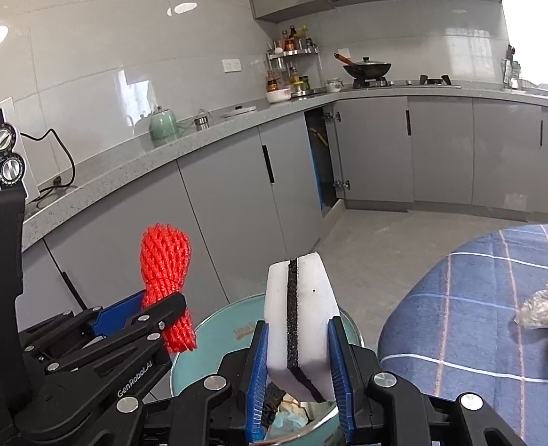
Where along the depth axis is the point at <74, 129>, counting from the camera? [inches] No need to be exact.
Estimated at 36 inches.
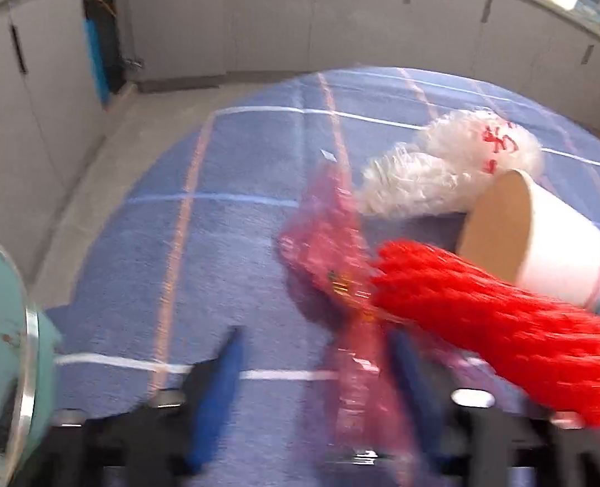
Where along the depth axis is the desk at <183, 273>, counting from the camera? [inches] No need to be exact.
Estimated at 6 inches.
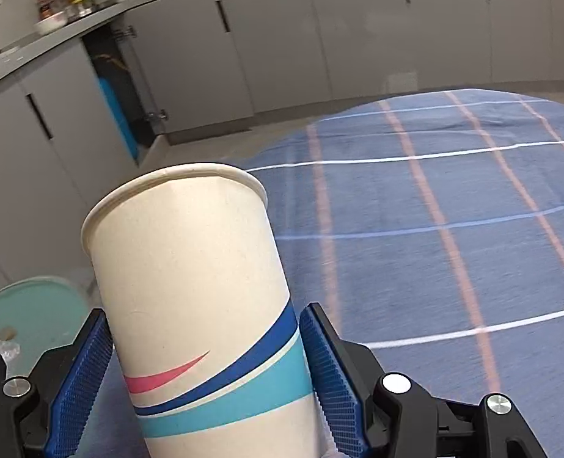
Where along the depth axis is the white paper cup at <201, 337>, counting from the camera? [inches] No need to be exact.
Estimated at 4 inches.
